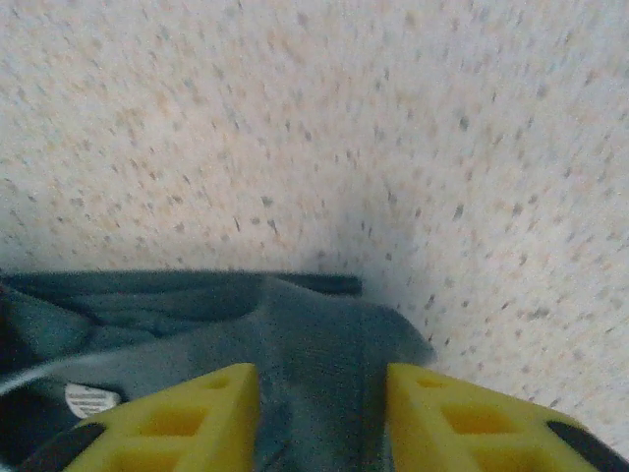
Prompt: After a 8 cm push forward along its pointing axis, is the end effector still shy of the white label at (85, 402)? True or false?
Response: False

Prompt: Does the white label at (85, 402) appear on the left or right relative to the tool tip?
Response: Going by the photo, left.

